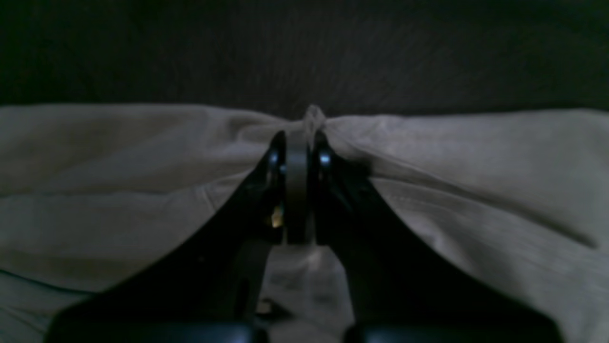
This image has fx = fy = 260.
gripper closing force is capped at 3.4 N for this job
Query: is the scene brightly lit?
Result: no, it's pretty dim
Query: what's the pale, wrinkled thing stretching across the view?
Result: it's a piece of greyish cloth with folds in it.
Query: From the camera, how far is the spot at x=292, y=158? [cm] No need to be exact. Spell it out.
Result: nine centimetres
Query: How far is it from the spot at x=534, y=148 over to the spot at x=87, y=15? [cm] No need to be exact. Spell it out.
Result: twenty-four centimetres
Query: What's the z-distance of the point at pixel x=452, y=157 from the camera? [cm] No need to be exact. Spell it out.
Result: thirteen centimetres
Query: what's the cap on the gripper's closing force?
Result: the closing force is capped at 3.4 N.
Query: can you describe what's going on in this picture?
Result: a pale greyish piece of fabric lies crumpled across a dark surface. a dark, narrow shape that looks like the gripper comes up from the bottom and meets the cloth near the middle. the whole view is dim and rather blurry.
